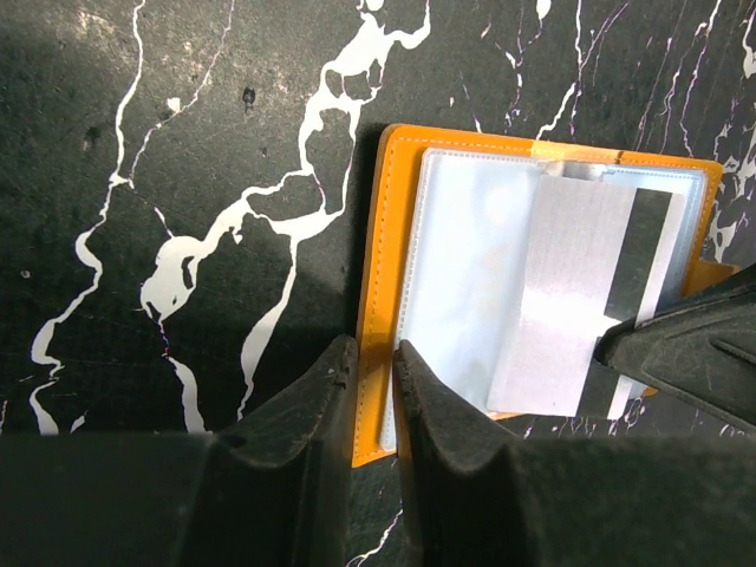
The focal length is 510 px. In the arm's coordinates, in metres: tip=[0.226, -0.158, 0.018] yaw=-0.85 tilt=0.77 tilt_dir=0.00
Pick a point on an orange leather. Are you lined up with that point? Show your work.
Orange leather: at (405, 141)
Going straight down, the gripper lands at: (371, 348)
Gap right in the image ≈ 0.009 m
Gap up in the image ≈ 0.059 m
Image right, in the arm's axes = (cos(yaw), sin(yaw)) = (cos(-0.85), sin(-0.85)) = (0.660, -0.751)
Image up, in the arm's axes = (-sin(yaw), cos(yaw)) = (0.751, 0.660)
Move = gap right · image right + gap up · image up = 0.009 · (0.660, -0.751) + 0.059 · (0.751, 0.660) = (0.050, 0.032) m
Goal = tip + move = (0.226, -0.158) + (0.050, 0.032) = (0.276, -0.126) m
Distance to move = √(0.050² + 0.032²) = 0.059 m
Lined up (within 0.02 m)? 0.059 ≥ 0.02, so no
